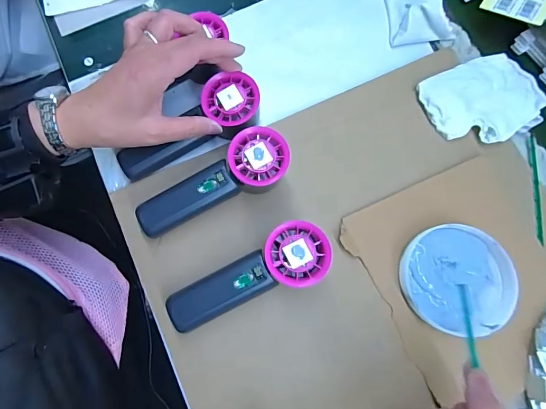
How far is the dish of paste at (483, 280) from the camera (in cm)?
35.6
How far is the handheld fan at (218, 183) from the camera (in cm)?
36.8
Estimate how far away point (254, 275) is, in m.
0.322
